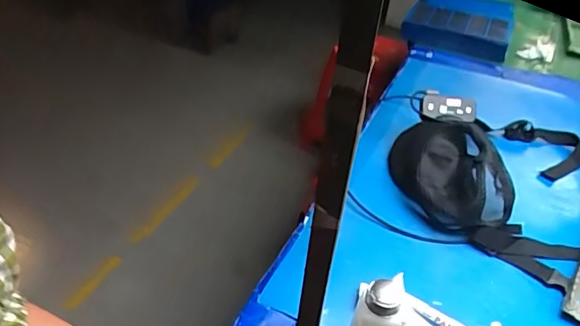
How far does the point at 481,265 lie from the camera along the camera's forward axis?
788mm

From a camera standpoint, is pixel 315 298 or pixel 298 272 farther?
pixel 298 272

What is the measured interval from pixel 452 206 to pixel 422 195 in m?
0.057

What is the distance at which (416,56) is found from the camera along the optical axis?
1.436 meters

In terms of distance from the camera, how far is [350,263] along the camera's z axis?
849mm

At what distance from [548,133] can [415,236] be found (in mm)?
575

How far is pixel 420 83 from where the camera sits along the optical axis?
1.222 meters

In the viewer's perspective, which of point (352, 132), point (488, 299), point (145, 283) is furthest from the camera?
point (145, 283)

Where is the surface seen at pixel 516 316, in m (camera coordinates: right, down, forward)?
(0.338, 0.229, 0.732)

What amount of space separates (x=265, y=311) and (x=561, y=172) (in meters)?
0.759

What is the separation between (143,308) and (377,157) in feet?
4.650

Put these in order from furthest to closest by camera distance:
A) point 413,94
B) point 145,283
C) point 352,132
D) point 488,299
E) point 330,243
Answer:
point 145,283 > point 413,94 > point 488,299 > point 330,243 > point 352,132

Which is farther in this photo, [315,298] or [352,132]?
[315,298]

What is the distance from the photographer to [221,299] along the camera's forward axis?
1.827 meters

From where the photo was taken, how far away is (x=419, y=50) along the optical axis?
1437 millimetres

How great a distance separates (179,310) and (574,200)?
1.465 meters

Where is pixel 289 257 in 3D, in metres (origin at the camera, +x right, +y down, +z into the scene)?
(-0.001, 0.156, 0.807)

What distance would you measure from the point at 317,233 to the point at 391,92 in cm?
80.4

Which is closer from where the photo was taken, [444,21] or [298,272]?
[298,272]

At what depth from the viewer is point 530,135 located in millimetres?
1174

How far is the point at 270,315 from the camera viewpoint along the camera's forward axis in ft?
2.190

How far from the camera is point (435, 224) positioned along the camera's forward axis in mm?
831

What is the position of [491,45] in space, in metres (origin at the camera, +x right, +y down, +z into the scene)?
(0.603, -0.349, 1.503)
